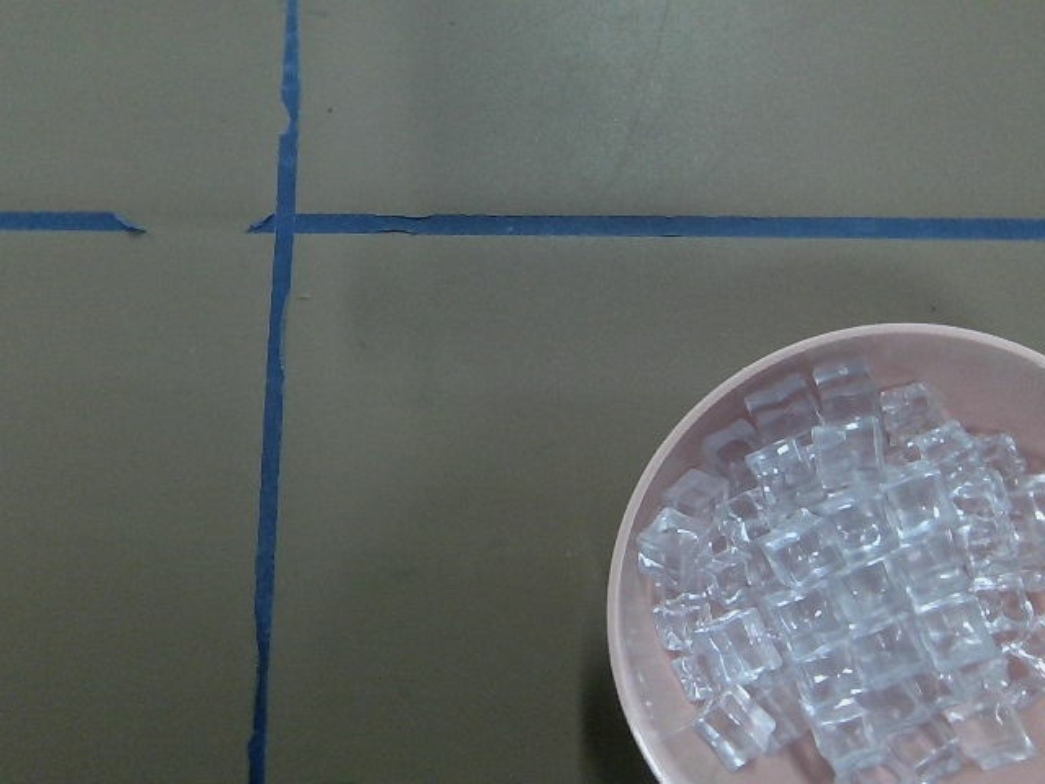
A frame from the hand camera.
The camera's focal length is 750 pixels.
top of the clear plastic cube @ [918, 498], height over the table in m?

Its top is 0.064 m up.

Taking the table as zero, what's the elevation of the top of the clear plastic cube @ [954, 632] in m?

Its top is 0.057 m up.

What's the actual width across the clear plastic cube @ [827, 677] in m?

Best guess: 0.024 m.

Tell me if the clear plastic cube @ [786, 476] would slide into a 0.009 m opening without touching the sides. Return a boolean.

false

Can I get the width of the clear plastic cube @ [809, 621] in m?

0.024 m

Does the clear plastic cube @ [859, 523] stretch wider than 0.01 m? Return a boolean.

true

